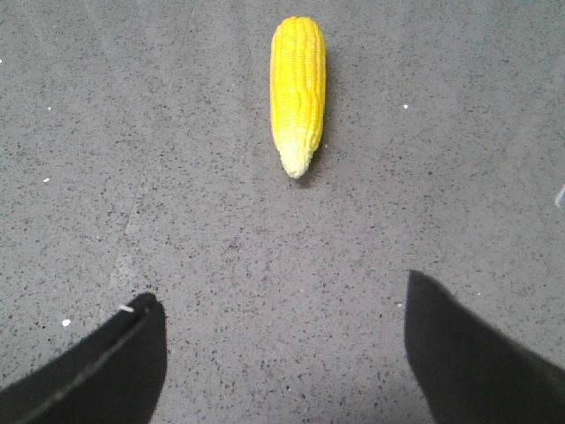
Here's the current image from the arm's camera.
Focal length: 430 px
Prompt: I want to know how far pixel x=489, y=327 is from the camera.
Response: 3.5 inches

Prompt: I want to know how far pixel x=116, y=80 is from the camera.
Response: 17.3 inches

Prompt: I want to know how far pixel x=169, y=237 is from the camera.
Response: 12.8 inches

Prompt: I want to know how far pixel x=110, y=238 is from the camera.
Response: 12.9 inches

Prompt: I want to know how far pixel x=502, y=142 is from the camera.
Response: 14.6 inches

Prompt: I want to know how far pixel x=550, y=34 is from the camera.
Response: 18.1 inches

